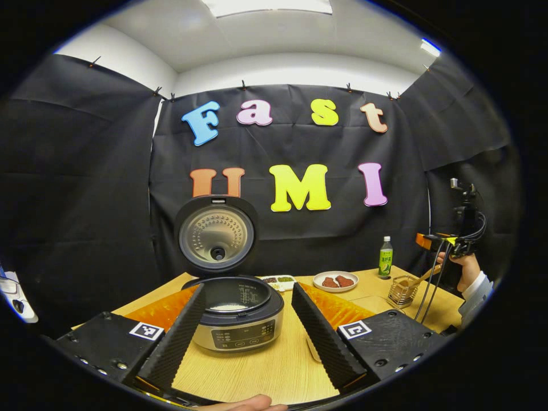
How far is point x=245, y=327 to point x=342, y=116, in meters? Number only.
1.262
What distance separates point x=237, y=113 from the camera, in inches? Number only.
39.0
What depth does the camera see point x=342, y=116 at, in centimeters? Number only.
99.4
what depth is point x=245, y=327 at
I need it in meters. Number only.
0.231
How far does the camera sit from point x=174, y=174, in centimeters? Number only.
94.0
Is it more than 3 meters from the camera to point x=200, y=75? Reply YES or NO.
NO.
